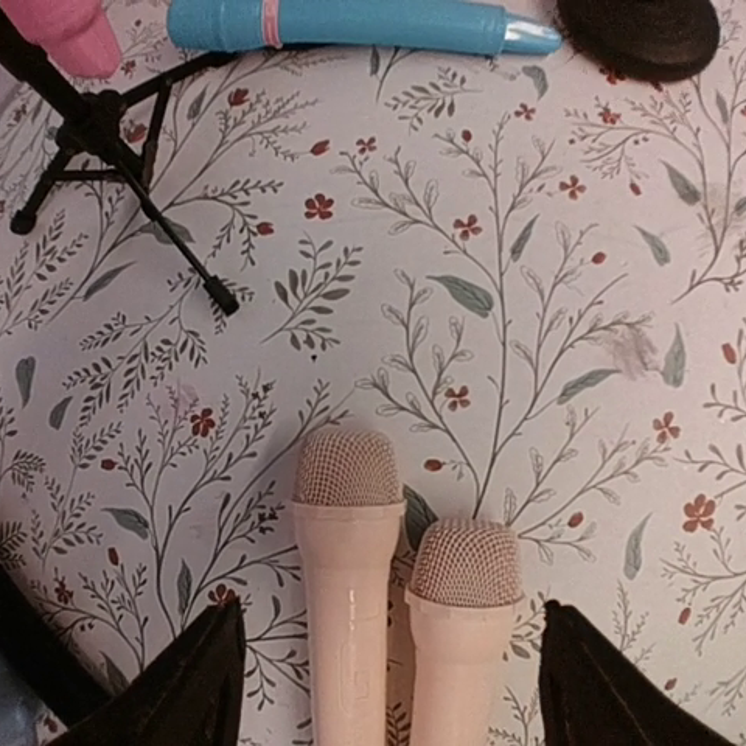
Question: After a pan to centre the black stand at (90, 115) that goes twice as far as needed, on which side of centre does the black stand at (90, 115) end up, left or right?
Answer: right

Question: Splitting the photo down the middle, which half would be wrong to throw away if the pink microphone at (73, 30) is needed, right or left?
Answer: left

